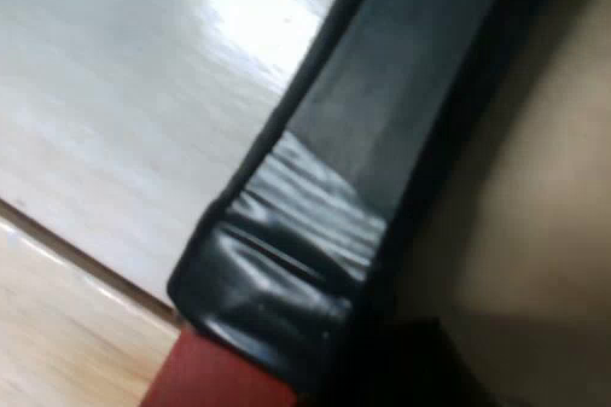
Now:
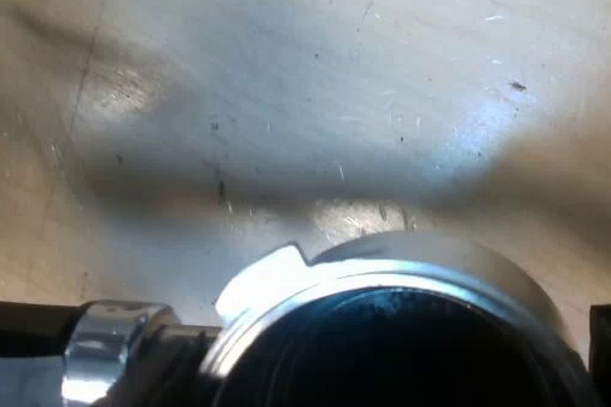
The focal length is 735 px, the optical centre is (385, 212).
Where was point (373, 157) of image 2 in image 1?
out of view
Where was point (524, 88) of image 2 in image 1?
out of view
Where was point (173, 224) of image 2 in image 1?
out of view
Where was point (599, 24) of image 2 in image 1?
out of view
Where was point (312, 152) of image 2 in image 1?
out of view
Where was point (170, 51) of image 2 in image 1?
out of view
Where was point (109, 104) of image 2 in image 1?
out of view
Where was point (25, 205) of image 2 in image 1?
out of view
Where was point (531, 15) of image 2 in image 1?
out of view
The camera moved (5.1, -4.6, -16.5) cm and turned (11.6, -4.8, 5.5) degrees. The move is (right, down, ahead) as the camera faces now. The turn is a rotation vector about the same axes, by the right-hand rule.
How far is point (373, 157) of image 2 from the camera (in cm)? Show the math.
Same point in image 1: out of view, so can't triangulate
Depth by eye ≈ 24.1 cm
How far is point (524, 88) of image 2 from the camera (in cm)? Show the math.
Same point in image 1: out of view, so can't triangulate
Depth by eye ≈ 22.4 cm
